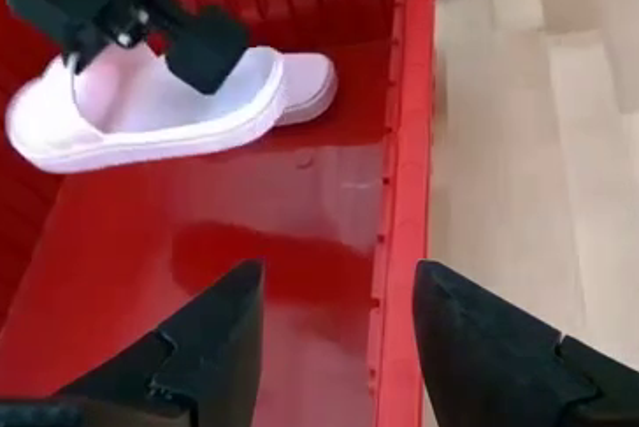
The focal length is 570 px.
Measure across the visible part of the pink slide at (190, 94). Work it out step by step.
Real size ≈ 29.4 cm
Edges: (8, 121), (334, 74)
Apparent size = √((334 − 8)² + (121 − 74)²) = 329 px
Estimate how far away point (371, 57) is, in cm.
59.4
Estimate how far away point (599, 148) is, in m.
0.464
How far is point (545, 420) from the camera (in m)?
0.061
